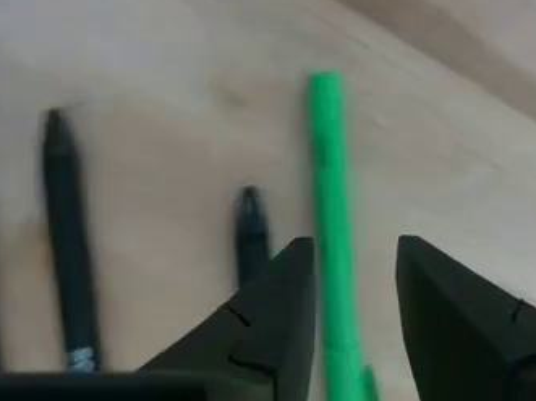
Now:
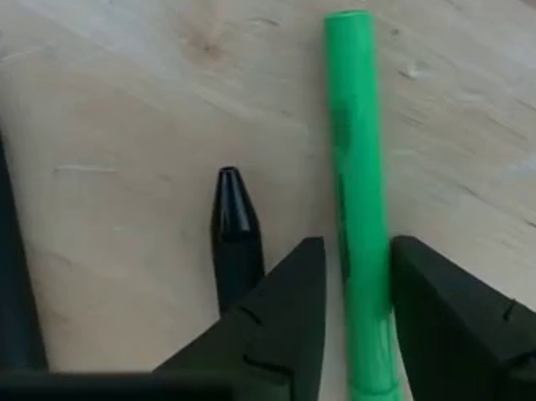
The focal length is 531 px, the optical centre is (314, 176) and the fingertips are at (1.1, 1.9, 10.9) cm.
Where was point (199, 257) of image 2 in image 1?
[224, 251]
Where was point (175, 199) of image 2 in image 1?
[205, 209]
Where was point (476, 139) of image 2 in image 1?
[423, 168]
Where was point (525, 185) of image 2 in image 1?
[457, 199]
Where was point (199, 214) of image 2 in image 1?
[224, 219]
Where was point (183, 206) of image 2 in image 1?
[211, 214]
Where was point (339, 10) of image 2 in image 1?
[322, 72]
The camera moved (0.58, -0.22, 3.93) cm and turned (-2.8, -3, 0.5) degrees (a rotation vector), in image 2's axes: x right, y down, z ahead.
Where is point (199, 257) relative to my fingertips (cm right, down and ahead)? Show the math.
Same point in image 1: (224, 251)
Lens distortion: small
Without the rotation = (224, 251) rotated by (2.8, 3, -0.5) degrees = (253, 225)
Parallax in x = 253 - 199 = 54 px
Pixels from centre = 253 - 314 = -61 px
Depth = (focal length * move right - pixels from centre * move ahead) / parallax = (531 * 0.58 - (-61) * 3.93) / 54 = (307.98 - (-239.73)) / 54 = 547.71 / 54 = 10.1 cm
Right of the camera = (x - centre x) * depth / focal length = (199 - 314) * 10.1 / 531 = -2.2 cm
Down from the camera = (y - centre y) * depth / focal length = (257 - 176) * 10.1 / 531 = 1.5 cm
From the fingertips = (right, down, depth) - fingertips = (-2.2, 1.5, 10.1) - (1.1, 1.9, 10.9) = (-3.3, -0.4, -0.8) cm
Is that point where the fingertips would close? maybe
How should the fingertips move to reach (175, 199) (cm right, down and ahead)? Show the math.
Same point in image 1: (205, 209)
Lens distortion: small
Without the rotation = (205, 209) rotated by (2.8, 3, -0.5) degrees = (234, 184)
Parallax in x = 234 - 175 = 59 px
Pixels from centre = 234 - 314 = -80 px
Depth = (focal length * move right - pixels from centre * move ahead) / parallax = (531 * 0.58 - (-80) * 3.93) / 59 = (307.98 - (-314.4)) / 59 = 622.38 / 59 = 10.5 cm
Right of the camera = (x - centre x) * depth / focal length = (175 - 314) * 10.5 / 531 = -2.7 cm
Down from the camera = (y - centre y) * depth / focal length = (199 - 176) * 10.5 / 531 = 0.5 cm
From the fingertips = (right, down, depth) - fingertips = (-2.7, 0.5, 10.5) - (1.1, 1.9, 10.9) = (-3.8, -1.4, -0.4) cm
Is that point where the fingertips would close? maybe
